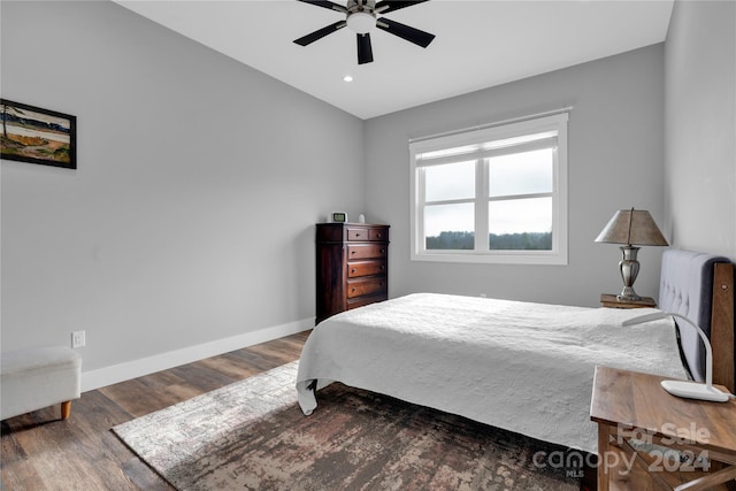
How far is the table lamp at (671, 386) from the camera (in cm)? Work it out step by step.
Edges: (654, 312), (714, 402)
Actual size ≈ 31.9 cm
Apparent size = sqrt((714 - 654)^2 + (402 - 312)^2) = 108 px
Focal length ≈ 350 px
Depth = focal length * actual size / apparent size = 350 * 31.9 / 108 = 103.4 cm
